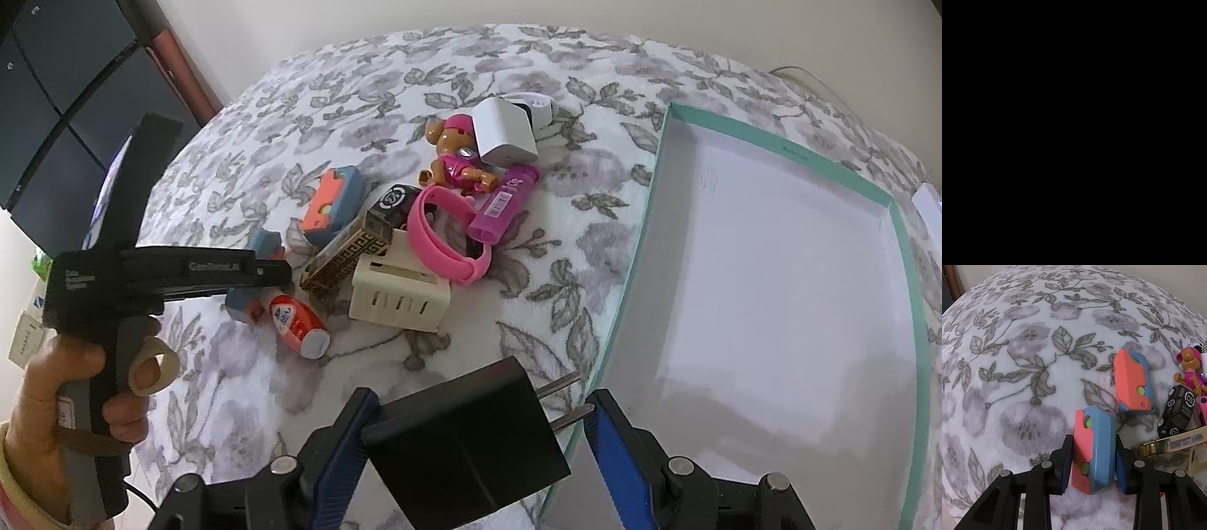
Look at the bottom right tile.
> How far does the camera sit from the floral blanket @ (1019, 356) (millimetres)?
161 millimetres.
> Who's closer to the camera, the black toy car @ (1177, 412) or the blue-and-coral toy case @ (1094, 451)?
The blue-and-coral toy case sits closer.
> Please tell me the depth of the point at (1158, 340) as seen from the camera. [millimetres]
177 millimetres from the camera.
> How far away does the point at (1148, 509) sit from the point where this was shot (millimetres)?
About 39 millimetres.
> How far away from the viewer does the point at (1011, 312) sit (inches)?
Around 7.7 inches.
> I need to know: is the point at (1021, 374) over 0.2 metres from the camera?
nope
